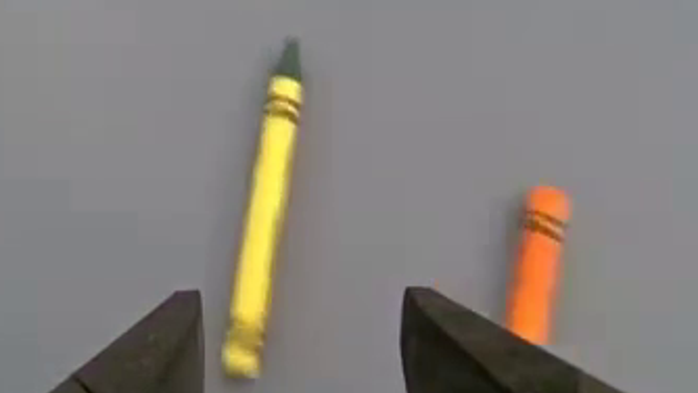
At what distance from the camera does the spot at pixel column 310, row 99 appear in mm? Tell me briefly.

193 millimetres, roughly.

Checking: how far is the orange crayon at pixel column 531, row 264 from my camera right now in mm? Answer in a sentence.

The camera is 191 millimetres from the orange crayon at pixel column 531, row 264.

How far is the lone yellow crayon at pixel column 264, row 207 from where the picture was taken in mm? Tell me briefly.

171 millimetres.

